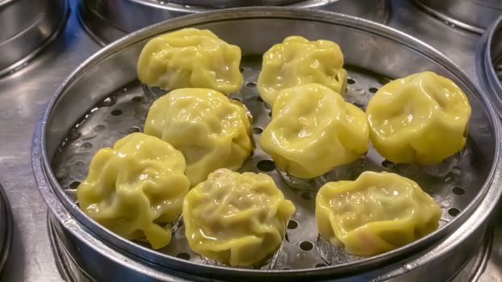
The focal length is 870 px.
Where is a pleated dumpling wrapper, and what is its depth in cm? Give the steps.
Position in the image: (375, 213)
Endpoints: (315, 213), (440, 212)
Span in pixels = sqrt((440 - 315)^2 + (213 - 212)^2) = 125 px
Physical span ≈ 5.2 cm
Depth = focal length * physical span / span in pixels = 870 * 5.2 / 125 = 36.2 cm
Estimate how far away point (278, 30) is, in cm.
47.7
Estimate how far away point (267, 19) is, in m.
0.472
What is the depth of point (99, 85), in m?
0.451
